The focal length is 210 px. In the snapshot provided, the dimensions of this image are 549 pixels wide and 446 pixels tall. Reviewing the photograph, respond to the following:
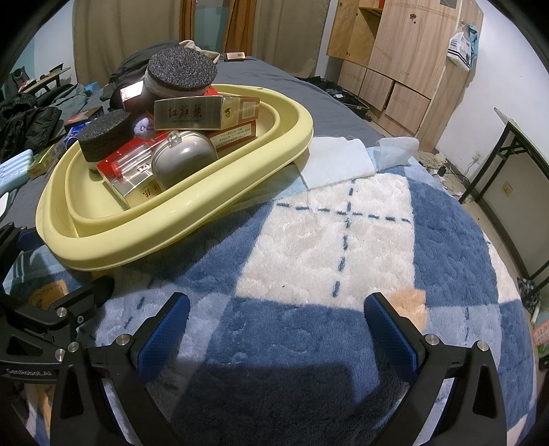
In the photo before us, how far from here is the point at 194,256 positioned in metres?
0.124

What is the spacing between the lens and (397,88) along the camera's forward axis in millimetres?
1187

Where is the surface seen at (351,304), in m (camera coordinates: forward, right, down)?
(0.109, 0.042, 0.040)

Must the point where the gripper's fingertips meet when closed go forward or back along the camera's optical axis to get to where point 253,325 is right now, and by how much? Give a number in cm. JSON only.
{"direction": "back", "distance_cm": 2.8}

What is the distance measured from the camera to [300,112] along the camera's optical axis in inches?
7.48

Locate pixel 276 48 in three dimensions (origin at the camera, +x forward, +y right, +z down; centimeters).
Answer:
(137.6, -0.6, -163.9)

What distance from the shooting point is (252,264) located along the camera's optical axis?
0.402 ft

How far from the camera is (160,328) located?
71mm

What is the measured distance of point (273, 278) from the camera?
0.118m

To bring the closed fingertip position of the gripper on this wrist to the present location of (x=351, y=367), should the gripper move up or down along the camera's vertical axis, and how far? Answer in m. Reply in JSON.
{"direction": "down", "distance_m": 0.032}

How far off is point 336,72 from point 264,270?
2.391 meters

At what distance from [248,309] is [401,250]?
0.107m

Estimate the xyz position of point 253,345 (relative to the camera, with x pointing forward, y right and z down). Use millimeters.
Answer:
(95, -11, 56)

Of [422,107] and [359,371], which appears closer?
[359,371]

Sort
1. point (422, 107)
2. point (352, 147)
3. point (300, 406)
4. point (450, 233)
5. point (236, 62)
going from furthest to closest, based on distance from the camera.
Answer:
point (422, 107) > point (236, 62) > point (352, 147) > point (450, 233) > point (300, 406)

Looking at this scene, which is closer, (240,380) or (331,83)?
(240,380)

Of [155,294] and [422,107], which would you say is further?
[422,107]

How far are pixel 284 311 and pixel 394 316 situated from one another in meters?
0.056

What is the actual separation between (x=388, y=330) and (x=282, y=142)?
146mm

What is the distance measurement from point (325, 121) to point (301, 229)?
0.662ft

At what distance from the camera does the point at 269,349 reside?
0.310ft

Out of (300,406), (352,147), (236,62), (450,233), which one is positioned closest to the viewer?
(300,406)

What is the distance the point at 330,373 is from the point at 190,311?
0.262ft

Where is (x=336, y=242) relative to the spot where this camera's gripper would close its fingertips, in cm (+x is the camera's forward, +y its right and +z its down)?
(0.5, 3.7, -3.0)

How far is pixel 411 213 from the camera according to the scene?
152 millimetres

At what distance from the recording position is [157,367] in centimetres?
6.3

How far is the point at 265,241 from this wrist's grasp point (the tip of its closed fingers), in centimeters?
3.2
